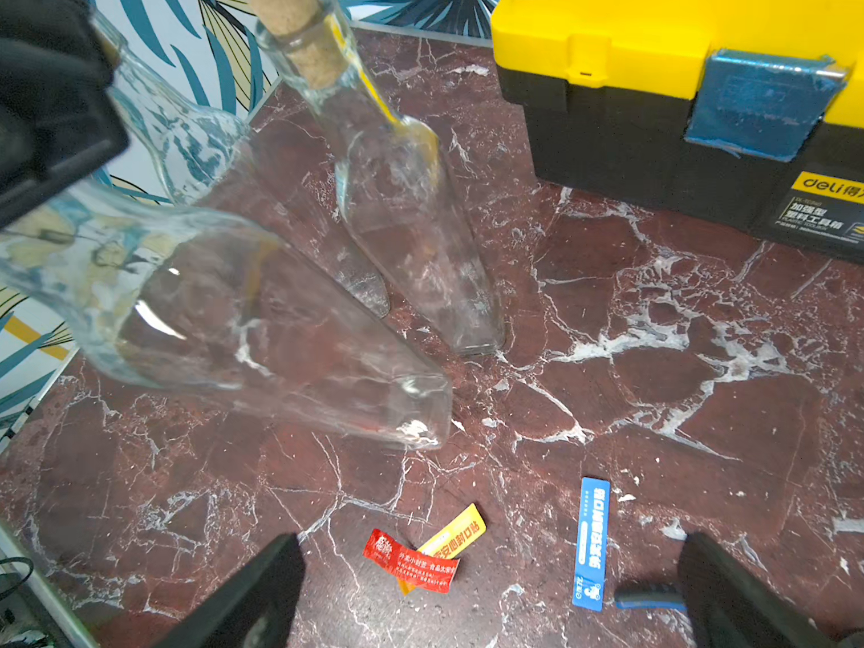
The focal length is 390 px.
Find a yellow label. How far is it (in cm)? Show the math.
Pixel: (459, 533)
Edges: (433, 555), (480, 516)
Size in the image = sqrt((480 - 433)^2 + (555 - 516)^2) = 61 px
Physical size: about 4.7 cm
Depth = focal length * physical size / size in the image = 390 * 4.7 / 61 = 30.0 cm
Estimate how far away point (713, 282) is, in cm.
33.0
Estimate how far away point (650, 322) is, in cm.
33.0
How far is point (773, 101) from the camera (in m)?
0.22
